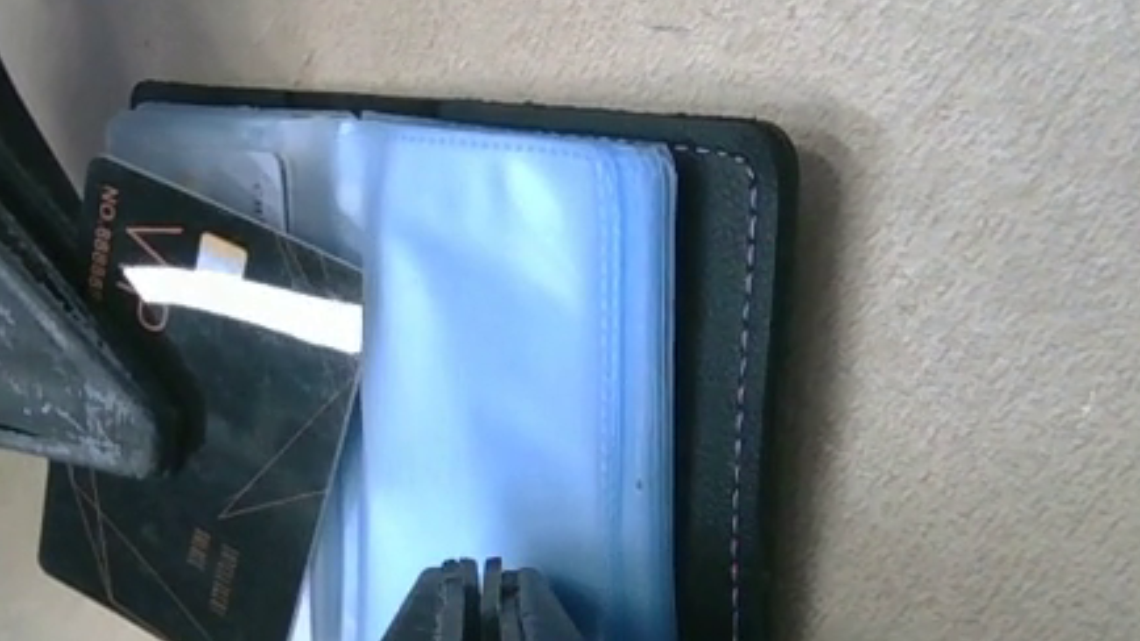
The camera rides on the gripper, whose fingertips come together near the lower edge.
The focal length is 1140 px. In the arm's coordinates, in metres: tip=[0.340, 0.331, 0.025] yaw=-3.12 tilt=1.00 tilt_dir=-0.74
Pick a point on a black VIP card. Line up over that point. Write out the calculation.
Black VIP card: pixel (182, 545)
Where the gripper would land: (570, 585)
Gap right in the image ~ -0.078 m
Gap up in the image ~ -0.007 m, ignoring height (the point only appears above the landing spot because of the viewpoint)
Image right, in the arm's axes = (cos(yaw), sin(yaw)) = (cos(-3.12), sin(-3.12)) = (-1.000, -0.022)
Image up, in the arm's axes = (-sin(yaw), cos(yaw)) = (0.022, -1.000)
Move = gap right * image right + gap up * image up = -0.078 * (-1.000, -0.022) + (-0.007) * (0.022, -1.000) = (0.078, 0.009) m
Goal = tip + move = (0.340, 0.331) + (0.078, 0.009) = (0.418, 0.340) m
Distance to move = sqrt(0.078**2 + 0.009**2) = 0.079 m
Lined up before moving (within 0.02 m)? 0.079 >= 0.02, so no
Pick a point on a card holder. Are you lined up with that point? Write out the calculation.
Card holder: pixel (731, 151)
Where the gripper would land: (570, 585)
Gap right in the image ~ 0.032 m
Gap up in the image ~ 0.058 m
Image right, in the arm's axes = (cos(yaw), sin(yaw)) = (cos(-3.12), sin(-3.12)) = (-1.000, -0.022)
Image up, in the arm's axes = (-sin(yaw), cos(yaw)) = (0.022, -1.000)
Move = gap right * image right + gap up * image up = 0.032 * (-1.000, -0.022) + 0.058 * (0.022, -1.000) = (-0.031, -0.059) m
Goal = tip + move = (0.340, 0.331) + (-0.031, -0.059) = (0.309, 0.272) m
Distance to move = sqrt((-0.031)**2 + (-0.059)**2) = 0.067 m
Lined up (within 0.02 m)? 0.067 >= 0.02, so no
